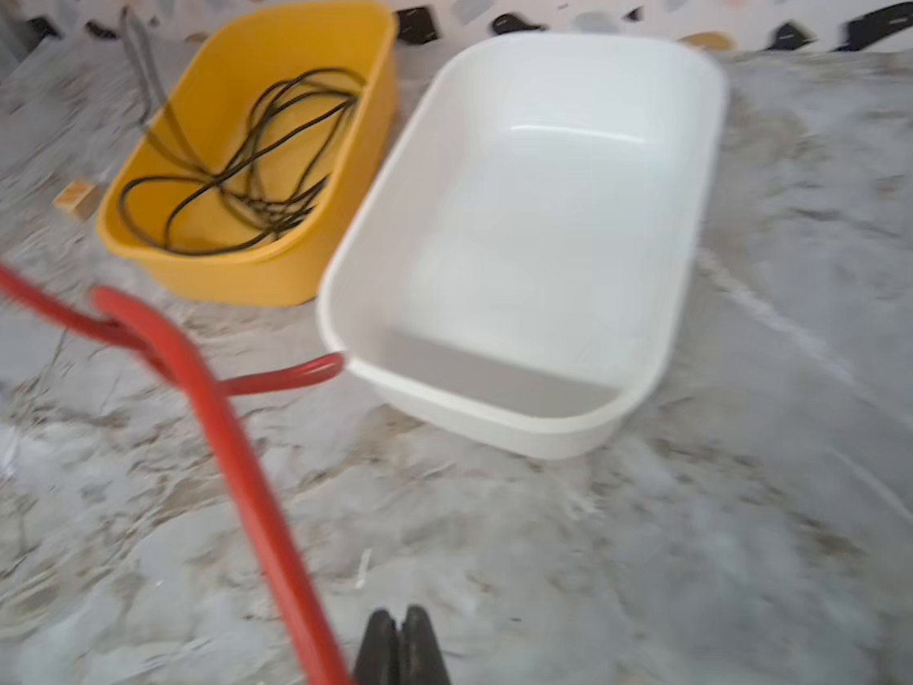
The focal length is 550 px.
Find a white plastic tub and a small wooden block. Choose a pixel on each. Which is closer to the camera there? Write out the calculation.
White plastic tub: pixel (510, 267), depth ≈ 33.5 cm
Small wooden block: pixel (78, 197), depth ≈ 45.8 cm
Compare the depths: 33.5 < 45.8
Closer to the camera: white plastic tub
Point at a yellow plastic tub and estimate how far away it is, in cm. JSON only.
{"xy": [294, 38], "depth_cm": 45.3}
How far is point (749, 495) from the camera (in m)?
0.245
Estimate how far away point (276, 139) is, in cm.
45.3
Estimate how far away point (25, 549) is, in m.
0.314
